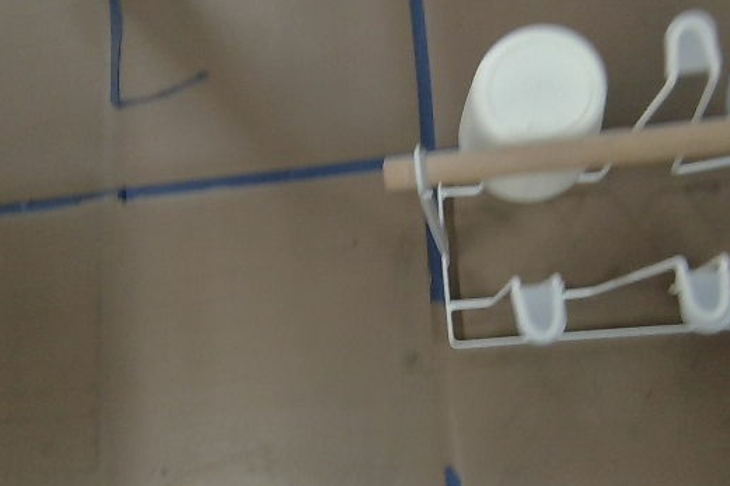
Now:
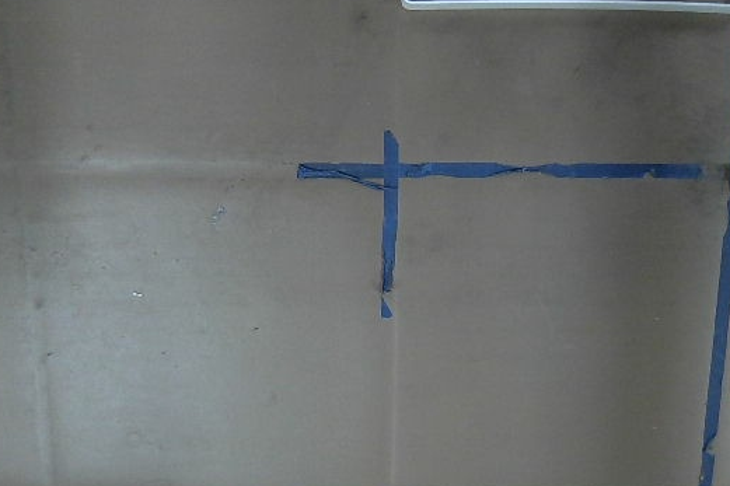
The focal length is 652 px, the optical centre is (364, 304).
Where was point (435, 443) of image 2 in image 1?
out of view
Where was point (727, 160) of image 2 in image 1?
out of view
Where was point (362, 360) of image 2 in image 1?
out of view
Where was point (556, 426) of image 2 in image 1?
out of view
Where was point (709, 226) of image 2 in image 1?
out of view
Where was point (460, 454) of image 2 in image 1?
out of view
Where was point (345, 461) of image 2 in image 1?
out of view
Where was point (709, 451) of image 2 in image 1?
out of view
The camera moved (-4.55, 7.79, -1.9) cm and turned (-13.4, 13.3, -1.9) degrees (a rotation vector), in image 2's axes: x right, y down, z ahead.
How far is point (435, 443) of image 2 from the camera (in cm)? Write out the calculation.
In image 1: out of view, so can't triangulate
Depth ≈ 47.8 cm
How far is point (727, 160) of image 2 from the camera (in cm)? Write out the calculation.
In image 1: out of view, so can't triangulate
Depth ≈ 44.7 cm
